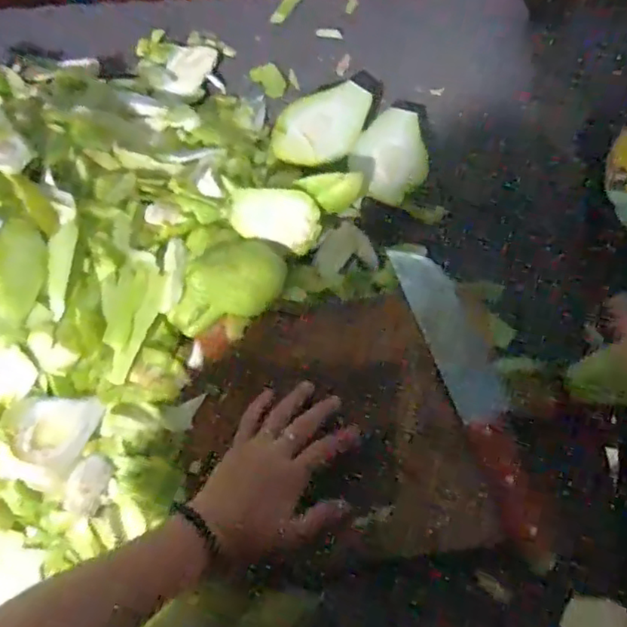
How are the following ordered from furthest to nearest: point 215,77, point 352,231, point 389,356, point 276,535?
point 215,77 > point 352,231 > point 389,356 > point 276,535

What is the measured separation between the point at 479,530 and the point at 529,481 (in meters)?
0.059

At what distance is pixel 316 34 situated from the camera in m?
0.736

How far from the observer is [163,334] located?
1.804 ft

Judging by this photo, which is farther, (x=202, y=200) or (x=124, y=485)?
(x=202, y=200)

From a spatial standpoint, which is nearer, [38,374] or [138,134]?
[38,374]

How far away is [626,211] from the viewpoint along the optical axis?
594 millimetres

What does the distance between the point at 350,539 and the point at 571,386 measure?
0.234m

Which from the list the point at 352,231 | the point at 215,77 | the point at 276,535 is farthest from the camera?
the point at 215,77

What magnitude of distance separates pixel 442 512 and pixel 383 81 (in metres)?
0.481

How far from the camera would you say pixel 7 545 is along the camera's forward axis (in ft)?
1.712

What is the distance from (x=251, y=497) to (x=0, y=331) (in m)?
0.253

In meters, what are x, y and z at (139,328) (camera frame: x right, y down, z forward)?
(-0.157, 0.013, 0.542)

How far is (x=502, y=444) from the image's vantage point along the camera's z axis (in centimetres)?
52.3

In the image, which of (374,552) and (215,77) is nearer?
(374,552)

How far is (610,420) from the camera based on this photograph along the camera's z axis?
50.4cm

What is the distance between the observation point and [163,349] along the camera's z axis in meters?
0.551

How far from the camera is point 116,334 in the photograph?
537mm

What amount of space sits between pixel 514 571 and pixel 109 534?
34.4cm

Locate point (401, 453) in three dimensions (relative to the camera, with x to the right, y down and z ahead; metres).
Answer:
(0.078, 0.124, 0.531)

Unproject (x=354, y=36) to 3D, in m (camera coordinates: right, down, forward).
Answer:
(0.050, -0.334, 0.724)

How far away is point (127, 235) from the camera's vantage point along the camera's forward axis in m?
0.552

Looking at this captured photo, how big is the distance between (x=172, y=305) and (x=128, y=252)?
0.062 meters
